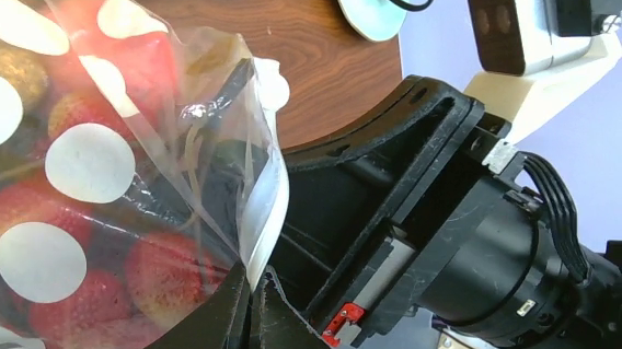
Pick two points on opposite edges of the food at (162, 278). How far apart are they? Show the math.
Physical span ≈ 3.1 cm
Edges: (136, 305), (195, 246)
Apparent span = √((195 − 136)² + (305 − 246)²) = 83 px
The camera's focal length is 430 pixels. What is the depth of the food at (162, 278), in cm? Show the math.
Distance from the camera = focal length × physical span / apparent span = 430 × 3.1 / 83 = 16.1 cm
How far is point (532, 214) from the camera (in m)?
0.162
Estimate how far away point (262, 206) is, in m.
0.133
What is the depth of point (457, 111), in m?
0.136
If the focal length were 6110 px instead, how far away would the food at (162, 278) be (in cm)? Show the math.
Distance from the camera = focal length × physical span / apparent span = 6110 × 3.1 / 83 = 228.2 cm
